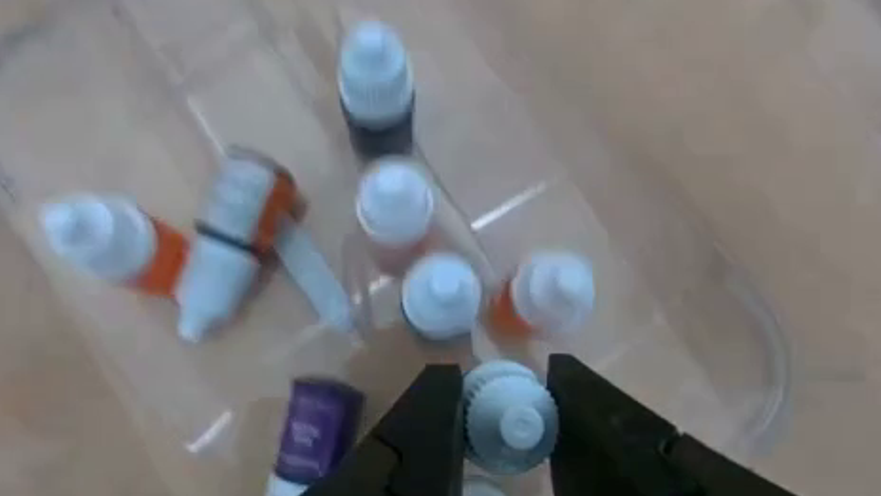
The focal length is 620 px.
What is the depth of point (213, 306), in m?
0.155
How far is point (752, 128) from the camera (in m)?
0.182
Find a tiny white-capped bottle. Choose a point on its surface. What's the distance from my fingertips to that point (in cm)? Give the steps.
Where the fingertips would meet: pixel (502, 378), depth ≈ 10.9 cm
Tiny white-capped bottle: pixel (118, 242), depth ≈ 13.5 cm
Ahead = object depth - fingertip depth = 13.5 - 10.9 = 2.6 cm
Right of the fingertips ≈ -8.2 cm
Down from the fingertips ≈ -2.5 cm
Total distance = √(ahead² + right² + down²) = √(2.6² + (-8.2)² + (-2.5)²) = 9.0 cm
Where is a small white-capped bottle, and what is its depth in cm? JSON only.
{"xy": [543, 303], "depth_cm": 13.1}
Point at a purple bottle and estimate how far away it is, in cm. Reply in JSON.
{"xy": [323, 403], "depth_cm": 14.5}
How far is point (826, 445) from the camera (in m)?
0.168
